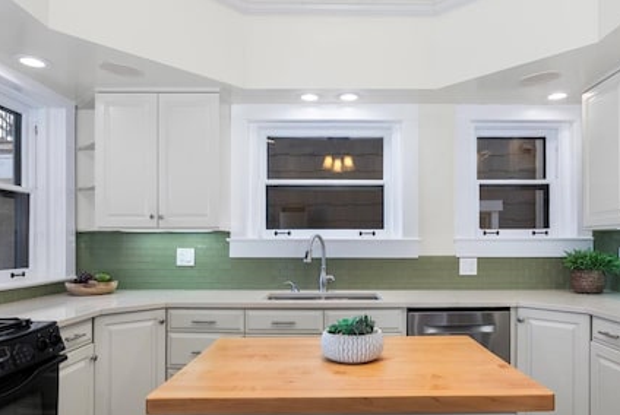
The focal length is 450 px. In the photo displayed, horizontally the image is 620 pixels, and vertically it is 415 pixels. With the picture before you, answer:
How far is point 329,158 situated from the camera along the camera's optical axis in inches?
133

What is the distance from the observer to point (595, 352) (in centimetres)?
223

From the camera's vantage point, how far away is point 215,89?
2.97 m

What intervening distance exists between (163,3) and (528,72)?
211 centimetres

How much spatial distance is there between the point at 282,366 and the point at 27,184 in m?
2.51

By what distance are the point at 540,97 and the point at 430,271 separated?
4.66ft

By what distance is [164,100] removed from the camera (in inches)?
119

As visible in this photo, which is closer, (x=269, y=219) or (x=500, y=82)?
(x=500, y=82)

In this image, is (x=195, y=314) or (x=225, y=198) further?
(x=225, y=198)

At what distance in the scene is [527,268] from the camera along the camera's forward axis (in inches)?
124

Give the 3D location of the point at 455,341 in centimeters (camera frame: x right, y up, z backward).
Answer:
(56, -52, -169)

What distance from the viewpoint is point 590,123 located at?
2778 mm

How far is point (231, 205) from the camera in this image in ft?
10.7

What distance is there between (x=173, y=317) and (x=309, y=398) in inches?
71.5

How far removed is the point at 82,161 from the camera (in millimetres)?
3313

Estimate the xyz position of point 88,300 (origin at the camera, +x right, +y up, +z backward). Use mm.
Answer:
(-1321, -562, -2771)

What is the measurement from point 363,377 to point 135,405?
6.04ft

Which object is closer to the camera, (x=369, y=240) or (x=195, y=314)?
(x=195, y=314)

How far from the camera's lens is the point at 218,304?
8.81 ft

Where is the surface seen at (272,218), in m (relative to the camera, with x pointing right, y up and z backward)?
(-0.27, -0.09, -3.37)

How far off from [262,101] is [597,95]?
84.5 inches
